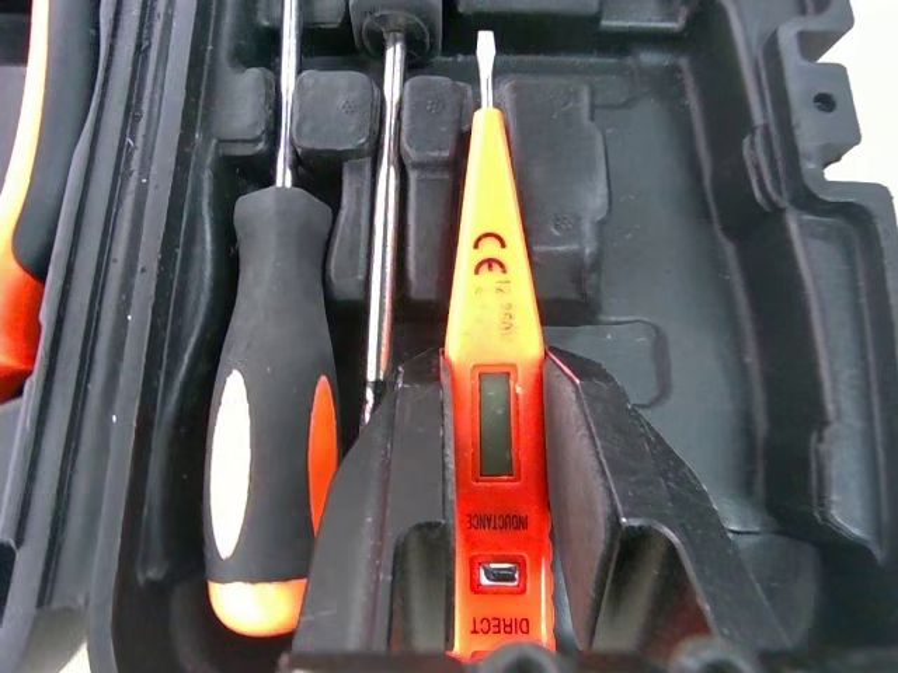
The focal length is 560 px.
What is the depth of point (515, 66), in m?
0.136
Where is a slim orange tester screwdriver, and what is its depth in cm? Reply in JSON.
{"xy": [484, 254], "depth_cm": 9.6}
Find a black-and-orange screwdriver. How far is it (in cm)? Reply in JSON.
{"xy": [268, 421], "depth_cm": 9.7}
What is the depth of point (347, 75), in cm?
11.7
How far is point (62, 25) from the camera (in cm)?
11.3
